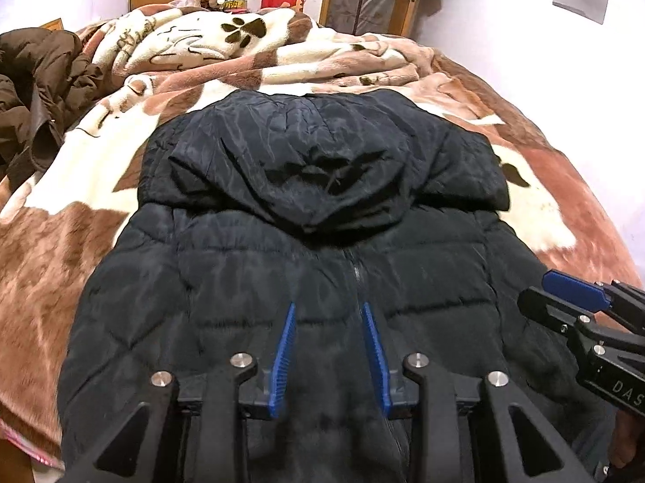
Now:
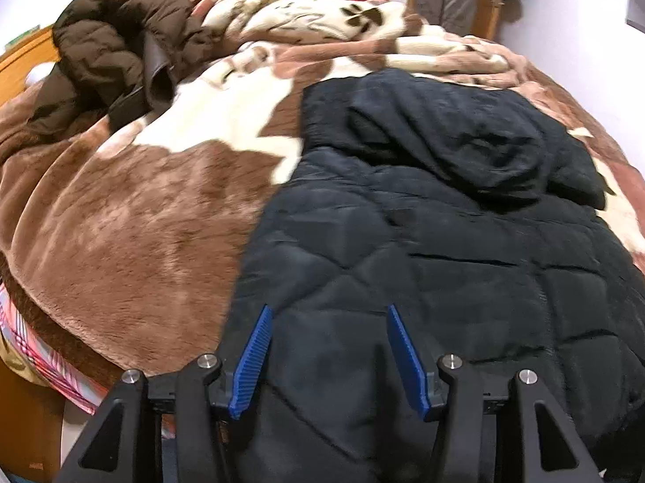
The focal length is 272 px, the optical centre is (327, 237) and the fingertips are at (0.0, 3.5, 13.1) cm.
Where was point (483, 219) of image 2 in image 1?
[308, 263]
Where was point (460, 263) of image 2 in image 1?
[262, 328]
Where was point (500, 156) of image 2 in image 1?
[335, 183]
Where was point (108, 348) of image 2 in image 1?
[17, 407]
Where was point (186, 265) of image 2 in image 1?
[47, 337]
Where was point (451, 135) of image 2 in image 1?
[273, 168]
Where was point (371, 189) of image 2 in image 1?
[178, 250]
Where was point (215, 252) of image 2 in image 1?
[63, 325]
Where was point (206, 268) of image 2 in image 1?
[57, 341]
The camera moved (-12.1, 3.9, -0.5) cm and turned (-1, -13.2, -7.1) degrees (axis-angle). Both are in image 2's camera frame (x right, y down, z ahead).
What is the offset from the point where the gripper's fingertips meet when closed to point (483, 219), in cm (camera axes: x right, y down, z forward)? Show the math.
In image 1: (308, 263)
Lens distortion: too large to triangulate
Depth ≈ 24.1 cm
Right of the camera ≈ 15.7 cm
Down from the camera ≈ -1.9 cm
From the fingertips = (right, down, depth) - fingertips = (15.7, -1.9, 24.1) - (0.0, 3.5, 13.1) = (15.7, -5.4, 11.0) cm
Between the fingers? no
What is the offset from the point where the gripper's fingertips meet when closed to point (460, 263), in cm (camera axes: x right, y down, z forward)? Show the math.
In image 1: (262, 328)
Lens distortion: too large to triangulate
Depth ≈ 19.8 cm
Right of the camera ≈ 10.7 cm
Down from the camera ≈ 2.0 cm
From the fingertips = (right, down, depth) - fingertips = (10.7, 2.0, 19.8) - (0.0, 3.5, 13.1) = (10.7, -1.5, 6.7) cm
Between the fingers? no
